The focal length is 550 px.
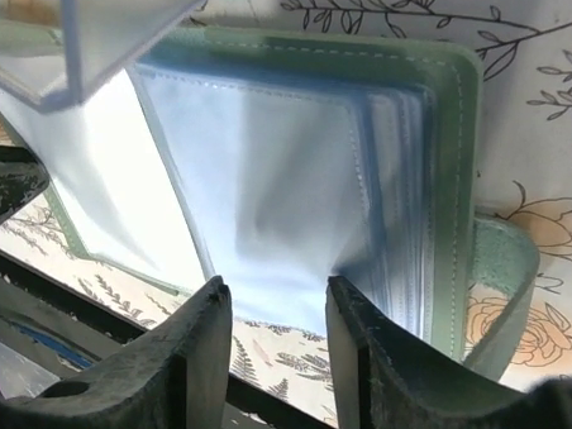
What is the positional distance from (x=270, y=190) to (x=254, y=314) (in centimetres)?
6.2

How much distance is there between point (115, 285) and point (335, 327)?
0.476 feet

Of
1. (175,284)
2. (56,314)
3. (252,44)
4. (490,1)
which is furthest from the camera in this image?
(56,314)

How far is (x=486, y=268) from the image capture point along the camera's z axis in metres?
0.130

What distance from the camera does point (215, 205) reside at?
15.4 cm

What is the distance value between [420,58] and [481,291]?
6.4cm

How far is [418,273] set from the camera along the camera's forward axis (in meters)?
0.136

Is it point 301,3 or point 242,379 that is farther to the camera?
point 242,379

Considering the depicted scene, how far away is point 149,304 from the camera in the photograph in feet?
0.789

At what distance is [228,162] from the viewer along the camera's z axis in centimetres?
13.9

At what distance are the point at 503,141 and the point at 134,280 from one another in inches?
6.61

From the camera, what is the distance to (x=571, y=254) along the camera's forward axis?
117 millimetres

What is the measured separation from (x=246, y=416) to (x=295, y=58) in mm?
213

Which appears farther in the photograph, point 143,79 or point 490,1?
point 143,79

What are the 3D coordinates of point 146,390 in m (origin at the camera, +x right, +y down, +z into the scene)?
(-0.019, 0.023, 0.072)

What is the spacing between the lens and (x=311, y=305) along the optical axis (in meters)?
0.166

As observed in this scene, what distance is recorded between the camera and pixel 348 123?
113 millimetres

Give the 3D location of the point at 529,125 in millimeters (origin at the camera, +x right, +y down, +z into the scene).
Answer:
(45, -16, 102)

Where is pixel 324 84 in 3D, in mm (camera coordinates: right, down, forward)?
(8, -26, 110)

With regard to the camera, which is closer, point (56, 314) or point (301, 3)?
point (301, 3)

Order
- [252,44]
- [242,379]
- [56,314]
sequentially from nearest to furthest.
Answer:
1. [252,44]
2. [242,379]
3. [56,314]

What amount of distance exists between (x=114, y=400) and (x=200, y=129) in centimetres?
8.1

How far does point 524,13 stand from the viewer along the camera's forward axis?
90mm
